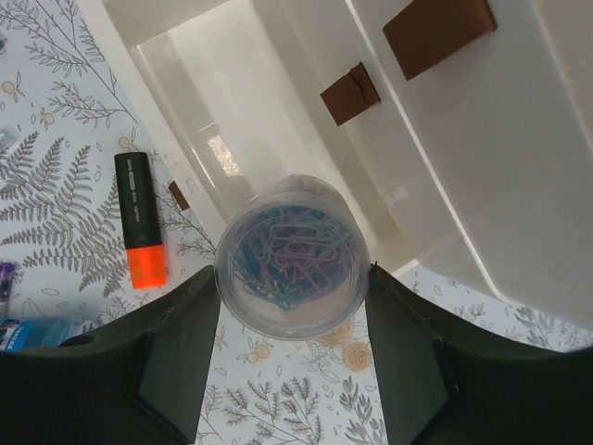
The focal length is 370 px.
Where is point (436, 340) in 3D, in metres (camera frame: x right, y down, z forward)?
(0.029, 0.024, 0.075)

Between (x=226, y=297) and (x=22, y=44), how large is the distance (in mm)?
269

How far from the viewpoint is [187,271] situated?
0.301 m

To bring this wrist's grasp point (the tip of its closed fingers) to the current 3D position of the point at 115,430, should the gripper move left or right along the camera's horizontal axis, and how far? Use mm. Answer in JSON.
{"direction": "left", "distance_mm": 33}

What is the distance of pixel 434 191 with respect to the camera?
17.4 cm

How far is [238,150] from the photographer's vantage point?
0.290 metres

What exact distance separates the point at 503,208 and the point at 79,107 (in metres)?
0.294

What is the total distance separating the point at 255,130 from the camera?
0.953 feet

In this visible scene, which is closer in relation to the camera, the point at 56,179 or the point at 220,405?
the point at 56,179

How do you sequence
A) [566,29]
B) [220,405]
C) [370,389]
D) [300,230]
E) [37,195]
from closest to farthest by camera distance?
[566,29] → [300,230] → [37,195] → [220,405] → [370,389]

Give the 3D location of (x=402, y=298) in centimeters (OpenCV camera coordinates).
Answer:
(3.0, 2.1, 10.4)

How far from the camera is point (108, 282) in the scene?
0.292 m

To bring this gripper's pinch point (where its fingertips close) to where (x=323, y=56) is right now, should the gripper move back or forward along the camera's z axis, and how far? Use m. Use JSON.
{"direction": "forward", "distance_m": 0.050}

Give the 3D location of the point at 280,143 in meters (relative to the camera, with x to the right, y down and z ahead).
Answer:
(-0.013, -0.067, 0.294)

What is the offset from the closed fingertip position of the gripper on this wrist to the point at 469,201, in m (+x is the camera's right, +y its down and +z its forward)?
(0.075, -0.030, 0.005)

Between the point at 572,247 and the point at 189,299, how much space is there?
12.1 cm

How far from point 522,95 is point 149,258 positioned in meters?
0.259

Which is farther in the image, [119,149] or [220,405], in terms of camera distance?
[220,405]

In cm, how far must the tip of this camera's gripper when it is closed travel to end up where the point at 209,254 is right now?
17.0

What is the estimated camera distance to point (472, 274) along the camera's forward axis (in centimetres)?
18.8

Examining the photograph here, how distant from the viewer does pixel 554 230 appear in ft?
0.391

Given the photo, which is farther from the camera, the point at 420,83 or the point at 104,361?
the point at 420,83

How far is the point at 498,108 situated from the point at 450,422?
0.092 meters

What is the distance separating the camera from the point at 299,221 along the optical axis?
0.446 feet

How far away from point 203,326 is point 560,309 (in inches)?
5.26

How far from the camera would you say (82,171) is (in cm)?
28.1

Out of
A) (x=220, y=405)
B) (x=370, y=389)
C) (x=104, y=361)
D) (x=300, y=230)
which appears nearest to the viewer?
(x=104, y=361)
